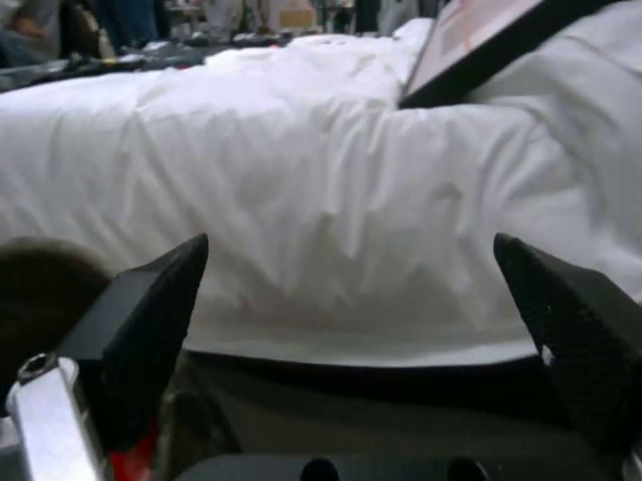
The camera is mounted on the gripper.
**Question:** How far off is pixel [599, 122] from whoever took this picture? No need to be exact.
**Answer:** Approx. 12in.

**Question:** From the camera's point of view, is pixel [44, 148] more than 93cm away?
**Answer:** No.

